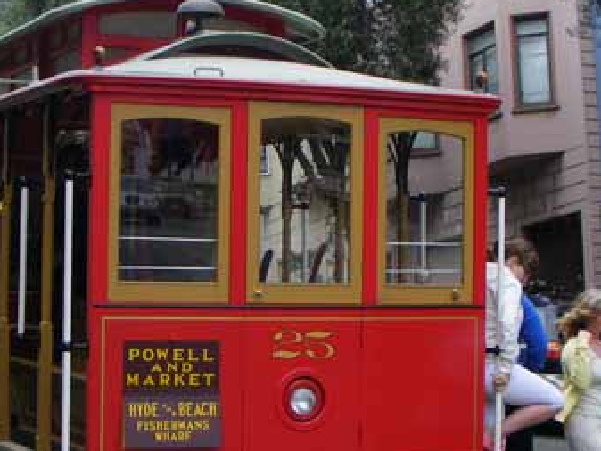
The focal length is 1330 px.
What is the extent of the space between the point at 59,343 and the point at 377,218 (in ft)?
5.83

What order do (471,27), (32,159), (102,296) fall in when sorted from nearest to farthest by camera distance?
(102,296), (32,159), (471,27)

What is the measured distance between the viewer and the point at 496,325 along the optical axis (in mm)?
7562

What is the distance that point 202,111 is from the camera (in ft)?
22.0

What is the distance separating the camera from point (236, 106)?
675 centimetres

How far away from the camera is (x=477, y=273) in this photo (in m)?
7.28

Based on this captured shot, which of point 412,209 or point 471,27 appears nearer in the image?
point 412,209

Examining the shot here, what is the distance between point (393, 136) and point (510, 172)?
18.4m

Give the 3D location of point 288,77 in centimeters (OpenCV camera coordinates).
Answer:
(-7, -77, 695)

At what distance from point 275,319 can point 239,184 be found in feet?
2.33

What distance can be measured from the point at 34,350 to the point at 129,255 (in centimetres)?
152

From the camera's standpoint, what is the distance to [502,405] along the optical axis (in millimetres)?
7424

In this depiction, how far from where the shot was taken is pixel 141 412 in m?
6.38

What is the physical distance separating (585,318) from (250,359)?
2335 mm

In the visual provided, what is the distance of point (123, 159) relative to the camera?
6.57 m

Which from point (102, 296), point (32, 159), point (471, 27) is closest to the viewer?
point (102, 296)

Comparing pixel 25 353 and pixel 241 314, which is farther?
pixel 25 353

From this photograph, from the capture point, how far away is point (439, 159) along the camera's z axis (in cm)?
706

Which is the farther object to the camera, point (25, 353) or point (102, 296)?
point (25, 353)

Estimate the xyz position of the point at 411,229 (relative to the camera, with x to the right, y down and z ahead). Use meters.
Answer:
(0.59, 0.02, 7.21)

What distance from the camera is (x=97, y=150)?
653cm

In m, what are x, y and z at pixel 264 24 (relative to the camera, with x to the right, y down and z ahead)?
(-0.26, -1.47, 9.72)

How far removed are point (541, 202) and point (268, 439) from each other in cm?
1885
